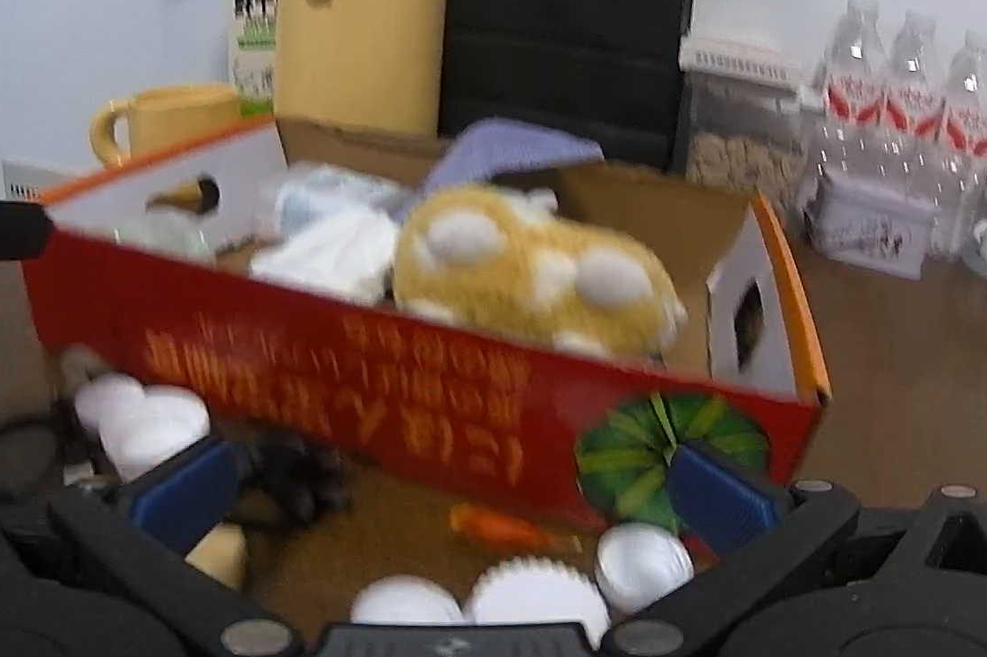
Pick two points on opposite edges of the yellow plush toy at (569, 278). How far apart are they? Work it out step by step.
Physical size ≈ 9.9 cm
Edge pixels: (400, 239), (682, 304)
Size in pixels = √((682 − 400)² + (304 − 239)²) = 289 px
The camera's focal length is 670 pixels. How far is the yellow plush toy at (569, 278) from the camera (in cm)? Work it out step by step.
Depth = focal length × physical size / size in pixels = 670 × 9.9 / 289 = 23.0 cm
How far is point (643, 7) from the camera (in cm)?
50.0
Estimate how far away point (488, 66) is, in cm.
58.1
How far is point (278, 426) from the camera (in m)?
0.239
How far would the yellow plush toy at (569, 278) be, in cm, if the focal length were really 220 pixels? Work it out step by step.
Depth = focal length × physical size / size in pixels = 220 × 9.9 / 289 = 7.5 cm
